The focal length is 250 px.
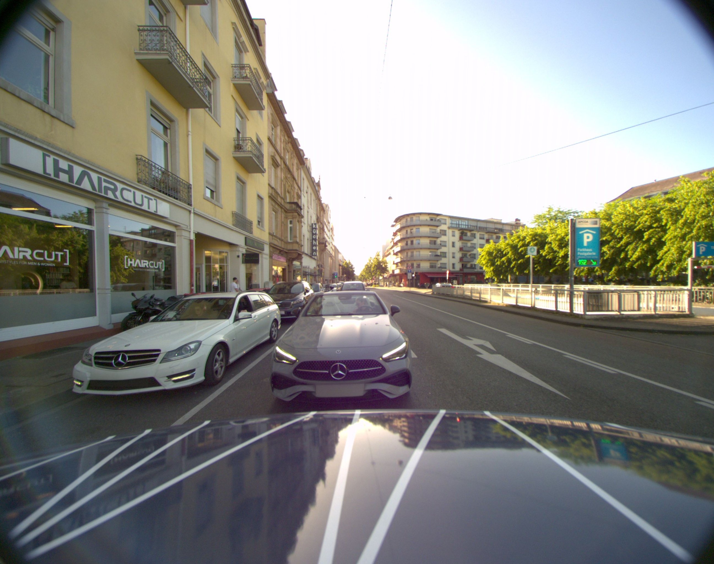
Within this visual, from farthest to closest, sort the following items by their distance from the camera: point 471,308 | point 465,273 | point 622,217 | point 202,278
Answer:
point 465,273, point 622,217, point 471,308, point 202,278

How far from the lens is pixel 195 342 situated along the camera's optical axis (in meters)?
3.88

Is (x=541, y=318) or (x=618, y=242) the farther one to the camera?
(x=618, y=242)

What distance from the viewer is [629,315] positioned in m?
11.5

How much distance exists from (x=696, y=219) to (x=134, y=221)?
2449 centimetres

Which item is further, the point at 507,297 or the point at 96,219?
the point at 507,297

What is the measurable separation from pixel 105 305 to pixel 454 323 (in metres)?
10.9

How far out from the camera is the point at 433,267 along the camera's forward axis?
60528 mm

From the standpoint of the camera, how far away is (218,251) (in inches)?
538

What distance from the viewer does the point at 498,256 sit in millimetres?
32220

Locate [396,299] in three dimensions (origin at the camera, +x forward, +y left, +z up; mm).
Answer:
(22290, -3388, -1315)

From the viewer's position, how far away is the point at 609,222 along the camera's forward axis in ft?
62.7

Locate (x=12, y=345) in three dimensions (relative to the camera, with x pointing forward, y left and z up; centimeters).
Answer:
(505, 696, -122)

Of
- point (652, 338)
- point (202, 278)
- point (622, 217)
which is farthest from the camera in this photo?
point (622, 217)

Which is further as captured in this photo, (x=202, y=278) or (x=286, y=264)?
(x=286, y=264)

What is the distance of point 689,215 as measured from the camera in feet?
45.4

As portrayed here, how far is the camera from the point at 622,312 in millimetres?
9580

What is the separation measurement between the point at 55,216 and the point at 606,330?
17.3 metres

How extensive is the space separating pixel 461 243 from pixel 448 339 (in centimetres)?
6488

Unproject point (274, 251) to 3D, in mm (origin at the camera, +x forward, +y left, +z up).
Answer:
(20209, 6793, 2725)

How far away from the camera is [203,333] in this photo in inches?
167

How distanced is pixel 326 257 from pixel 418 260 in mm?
22813

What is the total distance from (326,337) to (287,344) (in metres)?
0.53
